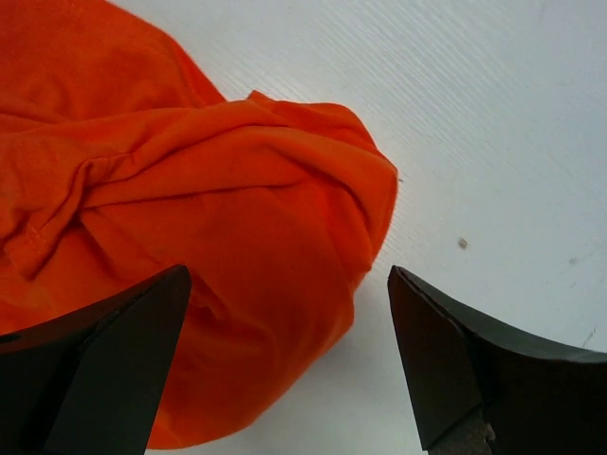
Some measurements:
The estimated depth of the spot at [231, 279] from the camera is 7 inches.
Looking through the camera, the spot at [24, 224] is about 7 inches away.
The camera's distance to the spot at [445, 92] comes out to 9 inches.
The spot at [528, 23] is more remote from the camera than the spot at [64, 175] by 2 inches.
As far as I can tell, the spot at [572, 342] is 9 inches from the camera.
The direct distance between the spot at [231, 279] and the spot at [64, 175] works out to 3 inches.
